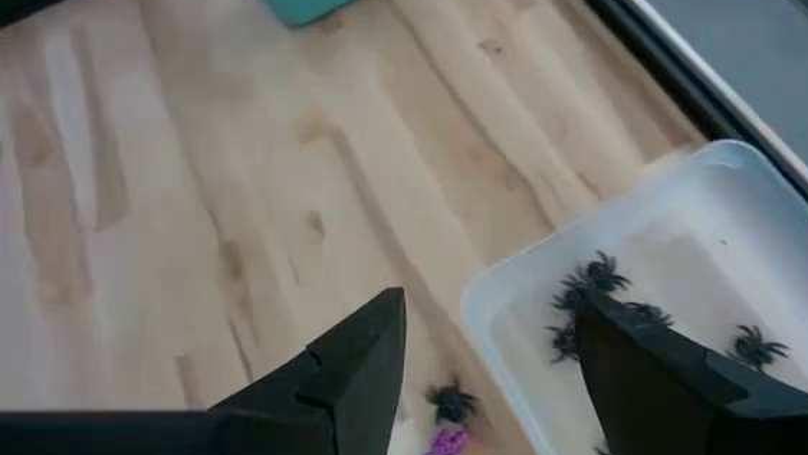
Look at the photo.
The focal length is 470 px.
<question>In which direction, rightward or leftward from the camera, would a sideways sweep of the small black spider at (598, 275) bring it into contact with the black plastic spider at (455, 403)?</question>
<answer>leftward</answer>
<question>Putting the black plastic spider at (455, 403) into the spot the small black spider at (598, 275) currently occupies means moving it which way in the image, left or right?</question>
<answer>right</answer>
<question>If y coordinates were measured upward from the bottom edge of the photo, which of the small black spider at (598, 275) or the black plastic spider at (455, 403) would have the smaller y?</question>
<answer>the black plastic spider</answer>
